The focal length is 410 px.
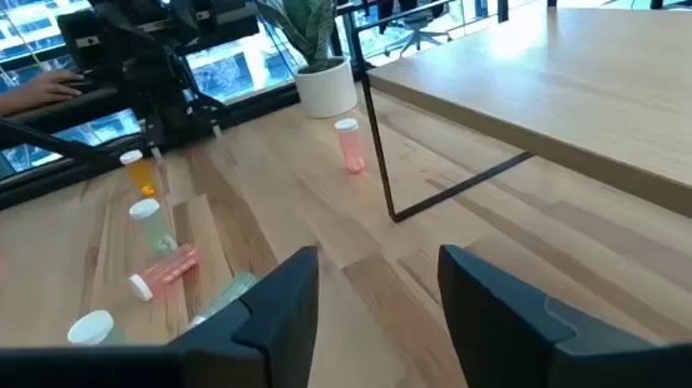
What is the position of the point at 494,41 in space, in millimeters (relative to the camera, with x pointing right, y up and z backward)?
(118, 121, -319)

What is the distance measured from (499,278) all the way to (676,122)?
0.141 m

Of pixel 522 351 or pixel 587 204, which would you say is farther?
pixel 587 204

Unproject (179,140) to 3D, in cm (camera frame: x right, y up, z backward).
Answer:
(-28.9, 9.2, -70.3)

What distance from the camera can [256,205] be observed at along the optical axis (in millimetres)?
475

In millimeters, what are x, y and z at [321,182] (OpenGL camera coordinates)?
(-29, 14, -488)

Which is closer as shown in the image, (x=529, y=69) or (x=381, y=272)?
(x=529, y=69)

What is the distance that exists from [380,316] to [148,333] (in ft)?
0.639

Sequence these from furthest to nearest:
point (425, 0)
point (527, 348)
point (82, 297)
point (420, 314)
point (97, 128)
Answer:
point (425, 0), point (97, 128), point (82, 297), point (420, 314), point (527, 348)

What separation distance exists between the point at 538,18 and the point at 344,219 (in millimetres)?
256

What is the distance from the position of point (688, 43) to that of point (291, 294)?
0.291 meters

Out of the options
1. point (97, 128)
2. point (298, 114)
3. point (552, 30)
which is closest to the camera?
point (552, 30)

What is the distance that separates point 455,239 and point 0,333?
429 millimetres

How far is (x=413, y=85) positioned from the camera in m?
0.269

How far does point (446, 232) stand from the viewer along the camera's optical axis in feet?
1.191

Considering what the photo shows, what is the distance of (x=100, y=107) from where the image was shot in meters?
0.988

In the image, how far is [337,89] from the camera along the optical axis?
652mm

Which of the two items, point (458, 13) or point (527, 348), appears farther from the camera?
point (458, 13)

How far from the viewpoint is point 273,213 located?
45.3cm

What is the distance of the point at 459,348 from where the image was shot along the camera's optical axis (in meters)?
0.091

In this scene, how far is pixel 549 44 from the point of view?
0.289 meters

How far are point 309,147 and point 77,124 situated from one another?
0.729m

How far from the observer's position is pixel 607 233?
1.050ft
